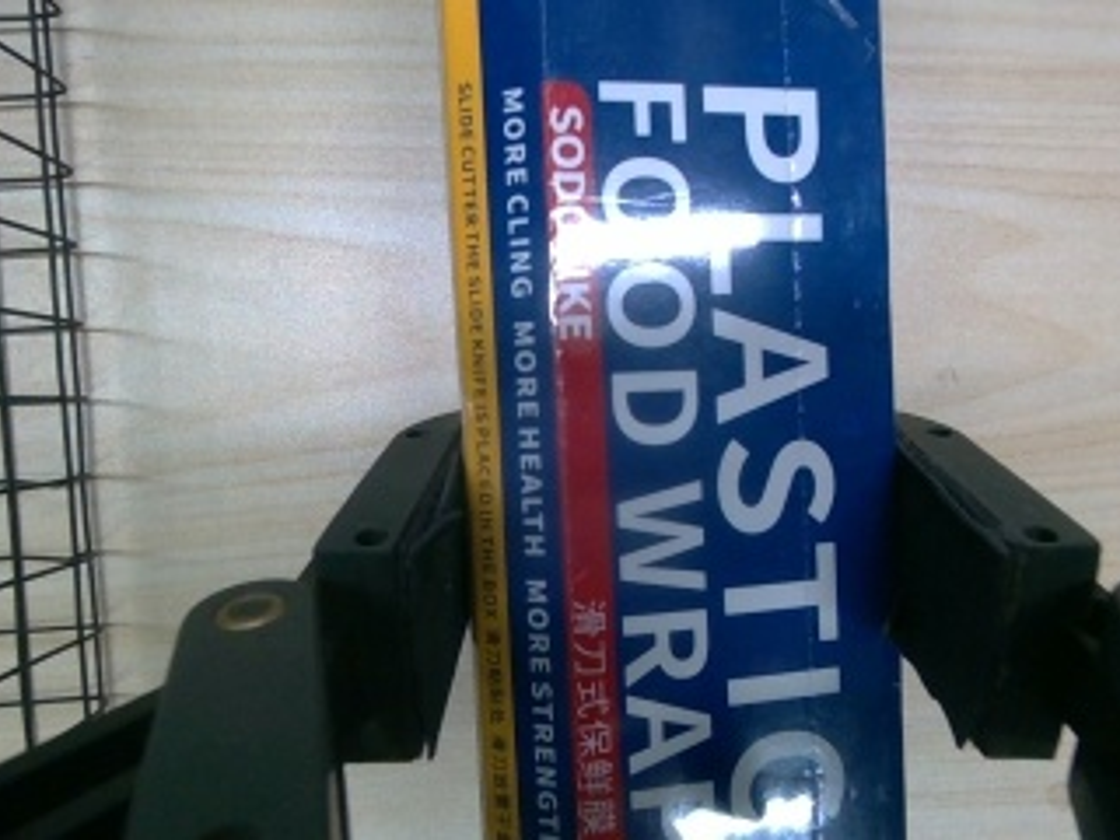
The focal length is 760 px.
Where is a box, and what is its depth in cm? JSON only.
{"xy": [666, 194], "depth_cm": 7.8}
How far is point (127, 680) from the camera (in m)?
0.135
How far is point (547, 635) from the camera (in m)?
0.078
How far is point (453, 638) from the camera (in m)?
0.081
